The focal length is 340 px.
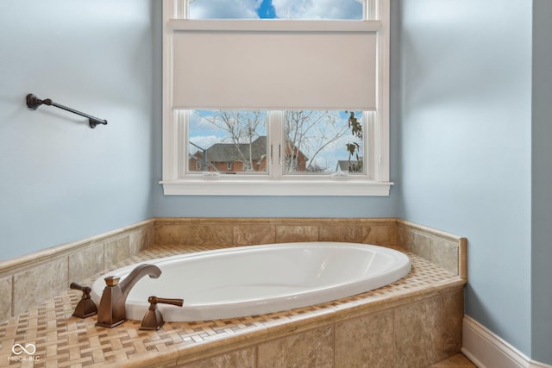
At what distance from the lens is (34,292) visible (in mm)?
1329

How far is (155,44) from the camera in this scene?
2449 mm

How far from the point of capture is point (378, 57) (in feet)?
8.15

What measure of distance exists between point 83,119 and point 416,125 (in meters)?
1.94

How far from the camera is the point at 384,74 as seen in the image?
2.47m

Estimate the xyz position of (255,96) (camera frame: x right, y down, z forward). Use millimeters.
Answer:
(-145, -625, 2447)

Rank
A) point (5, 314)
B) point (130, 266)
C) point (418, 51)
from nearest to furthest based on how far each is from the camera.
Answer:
point (5, 314) < point (130, 266) < point (418, 51)

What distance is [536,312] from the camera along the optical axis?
1.32 m

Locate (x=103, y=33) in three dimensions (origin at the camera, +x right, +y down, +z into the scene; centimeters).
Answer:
(-91, -80, 180)

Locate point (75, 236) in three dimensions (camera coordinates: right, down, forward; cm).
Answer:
(-94, 25, 160)

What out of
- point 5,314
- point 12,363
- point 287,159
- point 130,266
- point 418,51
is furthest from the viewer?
point 287,159

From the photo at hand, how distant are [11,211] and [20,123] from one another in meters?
0.33

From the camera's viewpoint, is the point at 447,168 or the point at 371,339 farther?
the point at 447,168

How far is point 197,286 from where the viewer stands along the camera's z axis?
192cm

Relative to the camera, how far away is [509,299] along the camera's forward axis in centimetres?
143

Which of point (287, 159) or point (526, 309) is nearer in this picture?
point (526, 309)

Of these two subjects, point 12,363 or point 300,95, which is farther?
point 300,95

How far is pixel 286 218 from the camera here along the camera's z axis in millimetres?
2467

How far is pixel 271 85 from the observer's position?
8.03 feet

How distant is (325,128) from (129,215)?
152 cm

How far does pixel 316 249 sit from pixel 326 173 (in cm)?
64

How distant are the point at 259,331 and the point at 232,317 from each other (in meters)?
0.13

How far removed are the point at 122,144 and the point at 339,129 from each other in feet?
5.02
